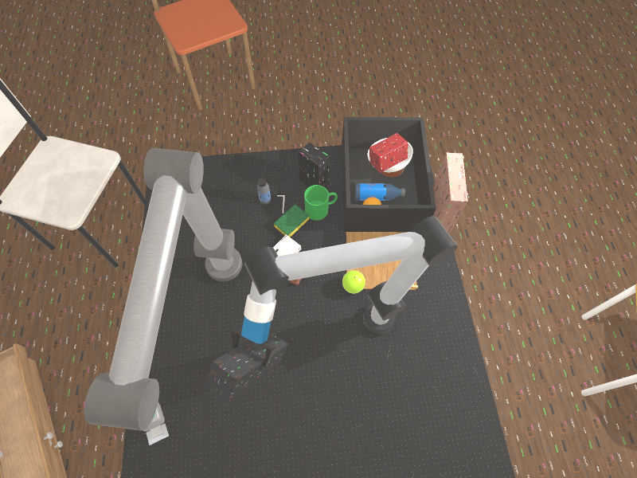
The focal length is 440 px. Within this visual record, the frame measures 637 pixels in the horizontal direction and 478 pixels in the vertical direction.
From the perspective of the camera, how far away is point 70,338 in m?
2.187

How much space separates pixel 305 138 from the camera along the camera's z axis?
2772mm

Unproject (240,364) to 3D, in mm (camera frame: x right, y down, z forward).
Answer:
(-184, 297, 1054)

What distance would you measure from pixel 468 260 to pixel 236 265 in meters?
1.387

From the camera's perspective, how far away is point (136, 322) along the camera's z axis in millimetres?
888

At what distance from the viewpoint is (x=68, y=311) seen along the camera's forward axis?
2250 mm

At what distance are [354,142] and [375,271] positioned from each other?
1.798ft

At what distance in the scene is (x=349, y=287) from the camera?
1482mm

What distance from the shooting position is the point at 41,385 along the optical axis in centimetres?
206.2

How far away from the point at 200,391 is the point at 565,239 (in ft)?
6.859

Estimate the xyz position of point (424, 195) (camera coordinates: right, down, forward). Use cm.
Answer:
(38.0, -15.6, 160.4)

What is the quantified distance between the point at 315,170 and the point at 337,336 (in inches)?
23.15

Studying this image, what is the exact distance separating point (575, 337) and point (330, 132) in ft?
5.794

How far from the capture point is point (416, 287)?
153.5cm

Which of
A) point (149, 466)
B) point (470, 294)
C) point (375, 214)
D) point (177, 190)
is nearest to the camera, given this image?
point (177, 190)

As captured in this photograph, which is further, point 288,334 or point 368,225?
point 368,225

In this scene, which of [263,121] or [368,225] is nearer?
[368,225]

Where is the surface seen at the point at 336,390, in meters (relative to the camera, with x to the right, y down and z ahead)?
(0.056, 0.472, 1.385)

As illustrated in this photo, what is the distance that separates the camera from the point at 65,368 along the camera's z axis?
212.2 cm

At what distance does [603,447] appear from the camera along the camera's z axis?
6.487 feet

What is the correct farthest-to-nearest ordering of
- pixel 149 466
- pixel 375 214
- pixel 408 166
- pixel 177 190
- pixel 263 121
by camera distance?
pixel 263 121, pixel 408 166, pixel 375 214, pixel 149 466, pixel 177 190

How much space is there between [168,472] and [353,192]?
1113mm
